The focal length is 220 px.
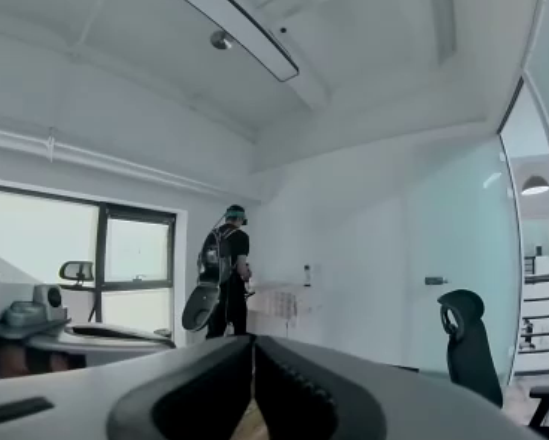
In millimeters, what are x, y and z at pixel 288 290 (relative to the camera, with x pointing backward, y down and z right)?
(-2310, 742, 155)

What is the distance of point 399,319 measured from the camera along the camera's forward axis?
6.633 ft

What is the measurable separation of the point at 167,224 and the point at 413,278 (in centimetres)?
287.6

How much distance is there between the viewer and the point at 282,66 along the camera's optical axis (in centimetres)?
172.1

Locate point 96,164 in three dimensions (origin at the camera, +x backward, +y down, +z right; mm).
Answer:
(-1615, -502, -1551)

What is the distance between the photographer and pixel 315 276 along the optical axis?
2.624 meters

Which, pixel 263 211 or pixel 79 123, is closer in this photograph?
pixel 79 123

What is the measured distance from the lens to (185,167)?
2163 millimetres

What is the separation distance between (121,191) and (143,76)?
1.331 metres

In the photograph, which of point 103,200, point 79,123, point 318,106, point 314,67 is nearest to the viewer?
point 79,123

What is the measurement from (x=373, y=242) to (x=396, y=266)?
338mm

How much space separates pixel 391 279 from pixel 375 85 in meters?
2.316

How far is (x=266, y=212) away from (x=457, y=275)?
2.399 m

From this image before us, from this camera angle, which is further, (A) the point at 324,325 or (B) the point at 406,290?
(A) the point at 324,325

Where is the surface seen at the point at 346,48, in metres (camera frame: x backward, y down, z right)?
(-2.168, -1.946, 0.838)

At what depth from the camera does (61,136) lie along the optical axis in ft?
3.917

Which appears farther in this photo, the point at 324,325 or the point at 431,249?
the point at 324,325

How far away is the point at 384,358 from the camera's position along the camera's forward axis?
2044 millimetres

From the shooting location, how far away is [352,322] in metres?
2.296

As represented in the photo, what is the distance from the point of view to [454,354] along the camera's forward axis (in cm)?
57.5

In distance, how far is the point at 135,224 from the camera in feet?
7.740

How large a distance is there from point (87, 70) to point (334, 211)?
307.3 cm

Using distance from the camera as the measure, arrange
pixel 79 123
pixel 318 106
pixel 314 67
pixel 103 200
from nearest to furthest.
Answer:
1. pixel 79 123
2. pixel 103 200
3. pixel 314 67
4. pixel 318 106
